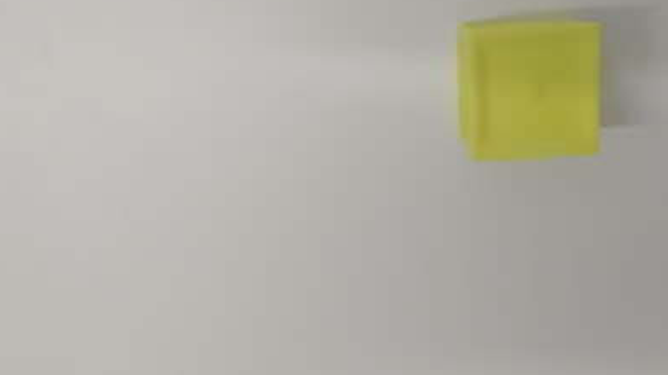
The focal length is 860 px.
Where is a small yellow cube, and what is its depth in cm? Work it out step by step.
Position in the image: (529, 74)
Endpoints: (529, 21), (529, 157)
Size in pixels = 157 - 21 = 136 px
Actual size: about 5.6 cm
Distance from the camera = focal length * actual size / size in pixels = 860 * 5.6 / 136 = 35.4 cm
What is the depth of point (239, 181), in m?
0.416
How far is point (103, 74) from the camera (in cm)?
40.2
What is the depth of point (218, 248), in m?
0.423
